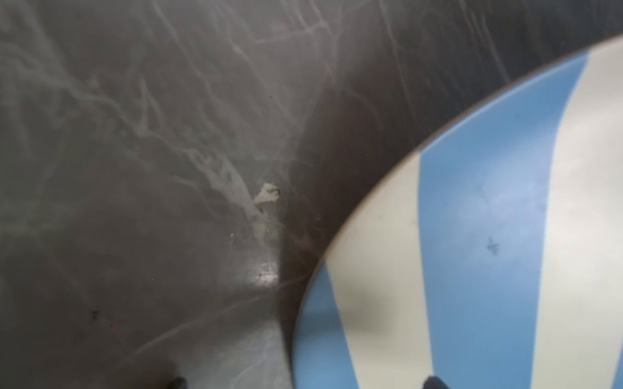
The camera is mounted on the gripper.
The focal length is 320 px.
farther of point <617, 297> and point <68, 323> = point <617, 297>
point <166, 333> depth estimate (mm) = 88
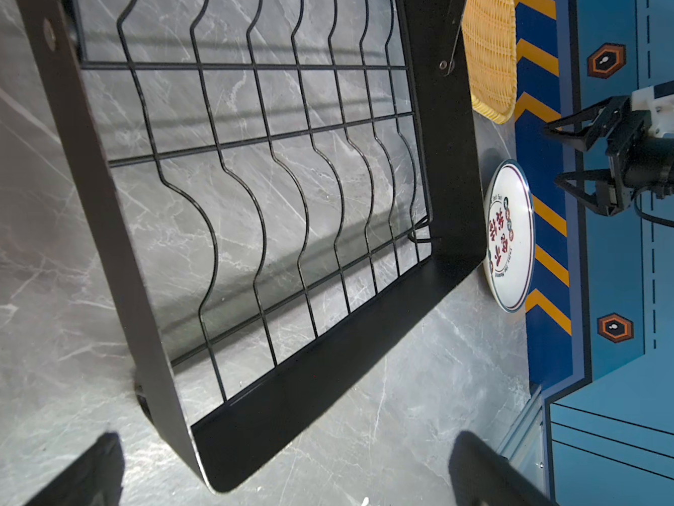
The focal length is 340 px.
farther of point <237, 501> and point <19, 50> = point <237, 501>
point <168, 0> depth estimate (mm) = 171
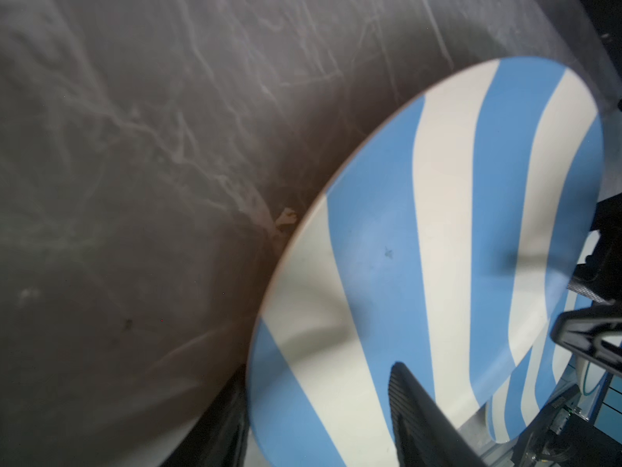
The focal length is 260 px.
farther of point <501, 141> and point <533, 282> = point <533, 282>
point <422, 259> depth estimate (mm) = 100
